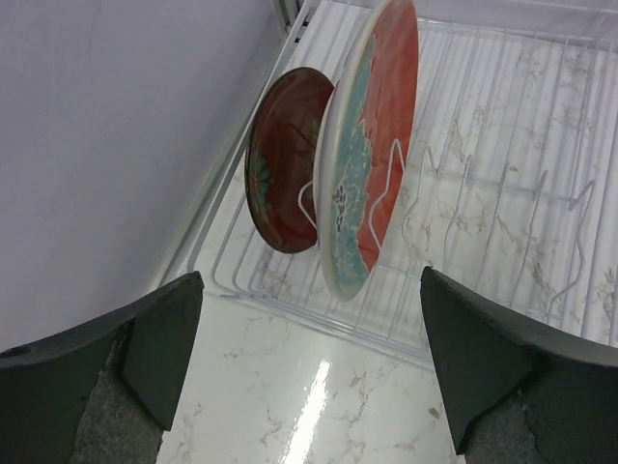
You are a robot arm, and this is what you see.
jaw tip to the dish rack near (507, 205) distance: 300 millimeters
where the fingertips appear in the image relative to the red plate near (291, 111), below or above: below
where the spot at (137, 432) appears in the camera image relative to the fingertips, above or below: below
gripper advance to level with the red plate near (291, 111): 197 millimeters
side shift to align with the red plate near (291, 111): left by 17 millimeters
